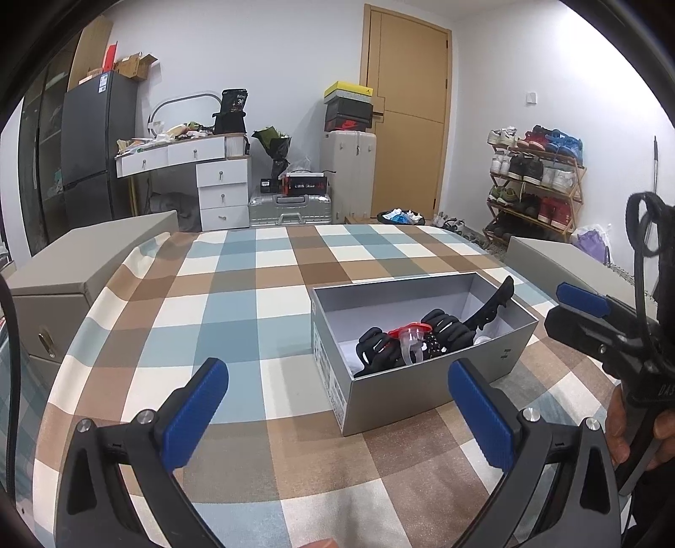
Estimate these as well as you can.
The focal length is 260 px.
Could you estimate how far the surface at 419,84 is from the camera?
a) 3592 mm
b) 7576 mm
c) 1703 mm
c
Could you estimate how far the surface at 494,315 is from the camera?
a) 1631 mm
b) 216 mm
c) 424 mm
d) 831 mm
b
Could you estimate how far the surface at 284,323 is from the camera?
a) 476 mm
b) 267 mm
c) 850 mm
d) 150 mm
b
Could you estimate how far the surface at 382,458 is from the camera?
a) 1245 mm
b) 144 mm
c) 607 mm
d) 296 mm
b
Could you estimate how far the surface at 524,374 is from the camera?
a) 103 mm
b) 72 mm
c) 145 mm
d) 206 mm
d
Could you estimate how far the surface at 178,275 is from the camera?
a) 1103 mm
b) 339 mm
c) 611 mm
b
